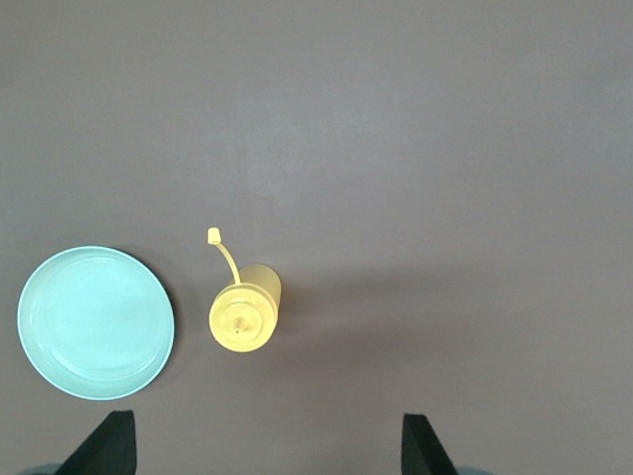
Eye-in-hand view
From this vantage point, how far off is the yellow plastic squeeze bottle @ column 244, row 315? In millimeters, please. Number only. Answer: 410
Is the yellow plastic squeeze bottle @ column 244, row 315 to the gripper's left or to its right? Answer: left
